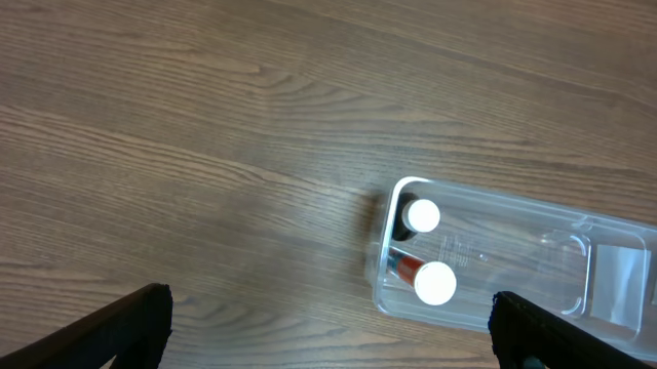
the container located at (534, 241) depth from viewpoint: 43.1 cm
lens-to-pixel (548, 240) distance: 43.4 cm
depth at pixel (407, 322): 40.2 cm
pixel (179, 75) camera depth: 39.7 cm
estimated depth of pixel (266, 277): 38.7 cm
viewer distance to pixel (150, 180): 38.2 cm
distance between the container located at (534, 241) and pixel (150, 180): 48.2 cm
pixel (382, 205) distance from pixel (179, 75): 29.1 cm
